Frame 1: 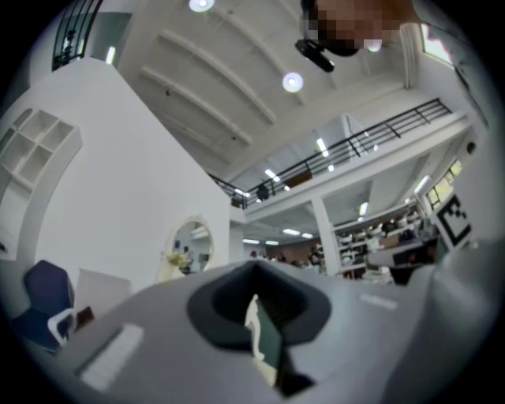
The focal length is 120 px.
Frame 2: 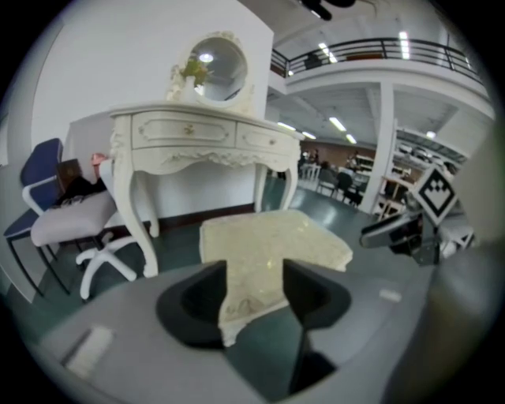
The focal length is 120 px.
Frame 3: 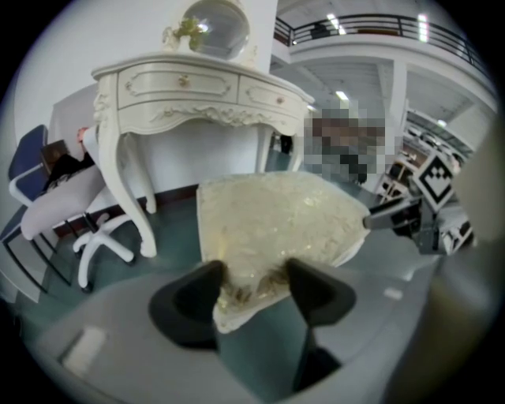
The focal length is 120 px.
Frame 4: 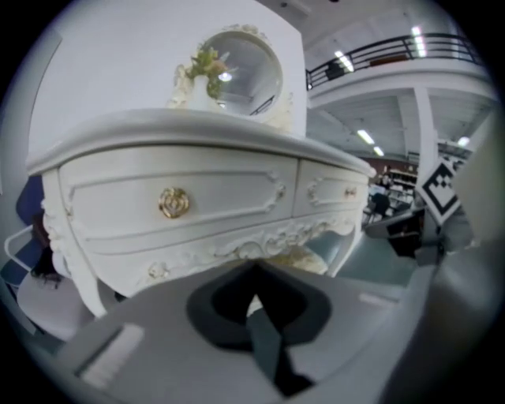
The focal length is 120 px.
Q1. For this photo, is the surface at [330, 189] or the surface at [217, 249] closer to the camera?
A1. surface at [217, 249]

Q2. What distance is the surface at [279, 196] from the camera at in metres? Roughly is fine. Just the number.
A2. 0.2

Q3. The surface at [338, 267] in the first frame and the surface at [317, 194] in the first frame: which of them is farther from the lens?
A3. surface at [317, 194] in the first frame

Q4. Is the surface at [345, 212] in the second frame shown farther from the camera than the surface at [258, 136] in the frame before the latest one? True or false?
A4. True

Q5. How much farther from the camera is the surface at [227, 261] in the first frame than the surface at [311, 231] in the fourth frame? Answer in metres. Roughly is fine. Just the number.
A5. 1.1

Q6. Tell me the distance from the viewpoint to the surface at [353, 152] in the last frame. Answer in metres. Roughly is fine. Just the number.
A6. 4.9

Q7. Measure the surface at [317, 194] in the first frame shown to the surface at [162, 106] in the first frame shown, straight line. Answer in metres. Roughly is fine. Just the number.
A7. 6.0

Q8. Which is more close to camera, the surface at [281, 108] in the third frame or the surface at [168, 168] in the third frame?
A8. surface at [281, 108] in the third frame

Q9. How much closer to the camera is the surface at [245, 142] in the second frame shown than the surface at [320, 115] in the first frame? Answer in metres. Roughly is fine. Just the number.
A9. 2.7

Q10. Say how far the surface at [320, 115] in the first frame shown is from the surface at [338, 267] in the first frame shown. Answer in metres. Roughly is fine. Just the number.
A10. 4.5

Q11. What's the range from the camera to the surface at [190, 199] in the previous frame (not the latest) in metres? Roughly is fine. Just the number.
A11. 0.9

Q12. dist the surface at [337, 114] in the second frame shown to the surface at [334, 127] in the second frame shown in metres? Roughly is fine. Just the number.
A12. 1.1

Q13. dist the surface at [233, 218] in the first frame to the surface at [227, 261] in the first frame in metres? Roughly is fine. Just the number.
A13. 2.3

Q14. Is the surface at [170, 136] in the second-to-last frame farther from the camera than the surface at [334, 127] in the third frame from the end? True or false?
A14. False

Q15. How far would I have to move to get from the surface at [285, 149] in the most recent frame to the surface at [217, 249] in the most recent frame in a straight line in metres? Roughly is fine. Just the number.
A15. 0.2

